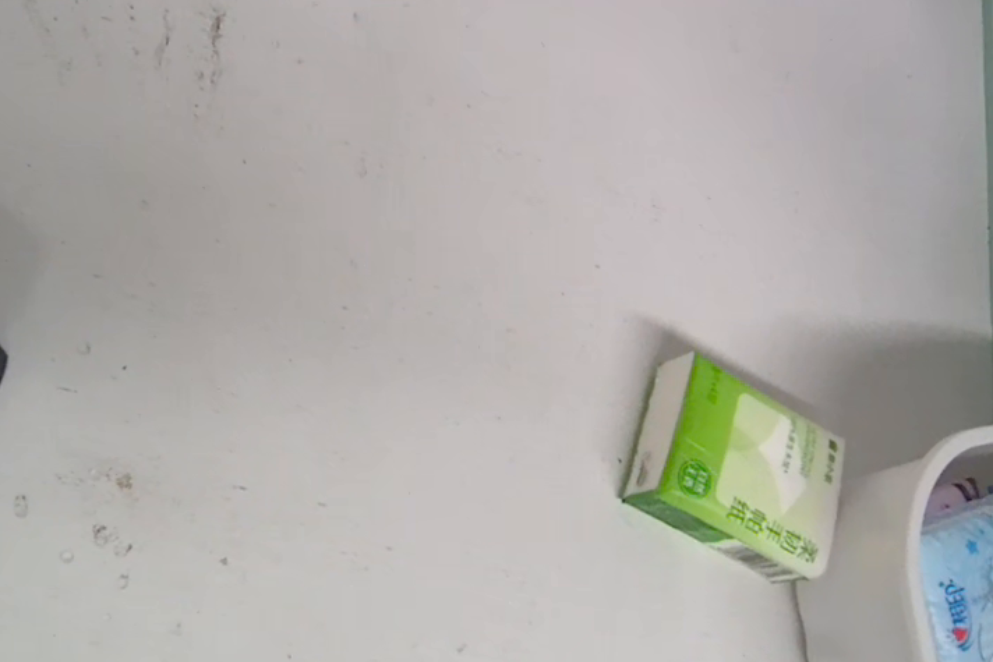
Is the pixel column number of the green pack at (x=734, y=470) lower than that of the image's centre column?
no
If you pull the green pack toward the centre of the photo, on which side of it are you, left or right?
left
